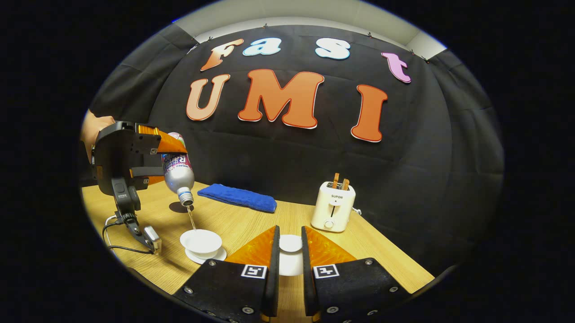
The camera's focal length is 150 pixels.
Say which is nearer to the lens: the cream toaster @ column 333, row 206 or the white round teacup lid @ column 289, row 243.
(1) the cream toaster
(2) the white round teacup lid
2
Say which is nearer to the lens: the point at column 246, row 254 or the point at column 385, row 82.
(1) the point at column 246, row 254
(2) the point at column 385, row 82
1
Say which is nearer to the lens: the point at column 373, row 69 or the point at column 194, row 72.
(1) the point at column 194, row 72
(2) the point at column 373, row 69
2
